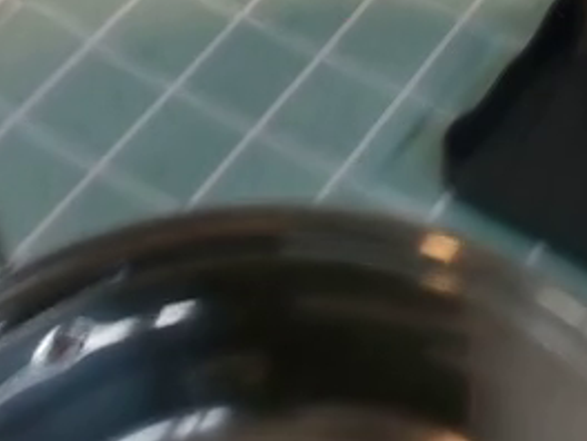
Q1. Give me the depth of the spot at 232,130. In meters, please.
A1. About 0.542 m from the camera.

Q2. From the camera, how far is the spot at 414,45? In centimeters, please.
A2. Depth: 56.3 cm.

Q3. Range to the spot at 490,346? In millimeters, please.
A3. 378 mm.

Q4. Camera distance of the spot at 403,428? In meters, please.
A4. About 0.411 m.

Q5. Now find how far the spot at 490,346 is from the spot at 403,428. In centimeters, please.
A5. ~4.8 cm

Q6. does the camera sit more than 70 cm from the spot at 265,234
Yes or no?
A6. no

